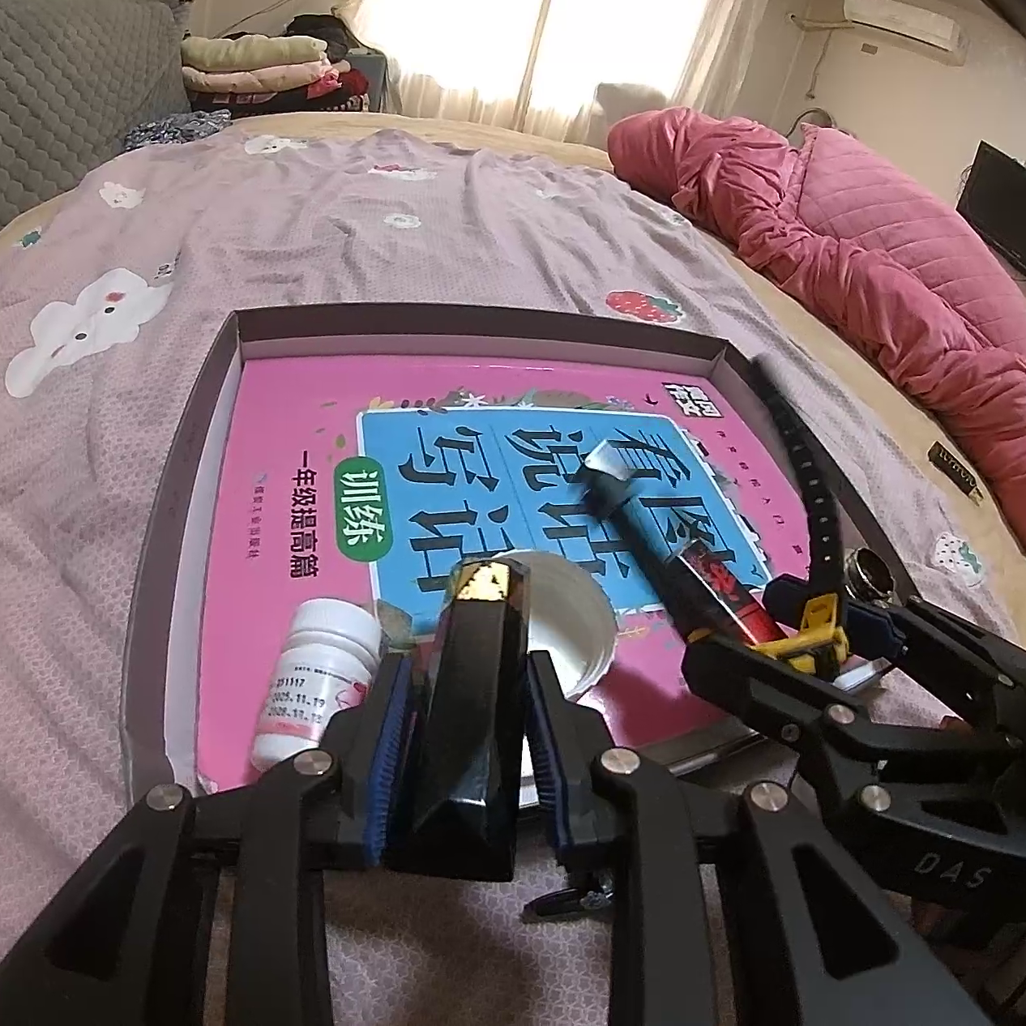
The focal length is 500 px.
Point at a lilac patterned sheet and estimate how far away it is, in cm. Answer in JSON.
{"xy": [68, 361], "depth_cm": 21.0}
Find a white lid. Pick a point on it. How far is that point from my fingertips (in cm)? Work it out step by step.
Where the fingertips would meet: pixel (470, 669), depth ~ 13.1 cm
White lid: pixel (320, 614), depth ~ 12.4 cm
Forward = object depth - fingertip depth = 12.4 - 13.1 = -0.7 cm
Right of the fingertips ~ -3.9 cm
Down from the fingertips ~ -1.5 cm
Distance = sqrt(forward**2 + right**2 + down**2) = sqrt((-0.7)**2 + (-3.9)**2 + (-1.5)**2) = 4.2 cm
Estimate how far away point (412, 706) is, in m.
0.10
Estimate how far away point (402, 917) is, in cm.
10.6
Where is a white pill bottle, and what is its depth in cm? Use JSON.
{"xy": [324, 669], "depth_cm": 11.4}
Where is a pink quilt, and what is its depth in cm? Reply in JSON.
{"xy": [847, 233], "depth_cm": 55.5}
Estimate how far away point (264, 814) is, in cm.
6.3
